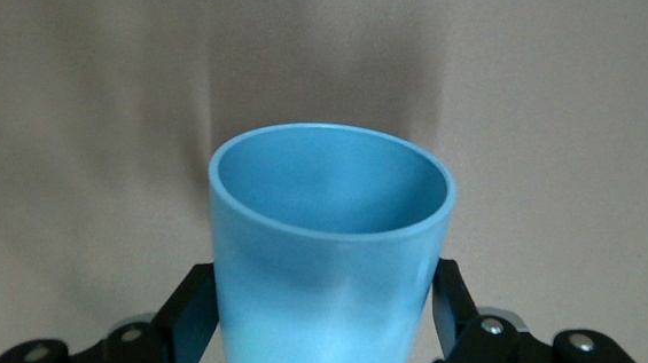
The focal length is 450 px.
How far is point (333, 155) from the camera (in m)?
0.176
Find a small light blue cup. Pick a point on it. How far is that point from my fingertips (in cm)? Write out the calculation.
Where the fingertips would meet: at (325, 281), depth ~ 16.4 cm
Small light blue cup: at (330, 212), depth ~ 18.2 cm
Forward = object depth - fingertip depth = 18.2 - 16.4 = 1.8 cm
Right of the fingertips ~ 0.1 cm
Down from the fingertips ~ -2.2 cm
Straight-line distance = sqrt(forward**2 + right**2 + down**2) = sqrt(1.8**2 + 0.1**2 + (-2.2)**2) = 2.8 cm
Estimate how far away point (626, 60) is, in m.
0.185
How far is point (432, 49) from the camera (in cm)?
17.6
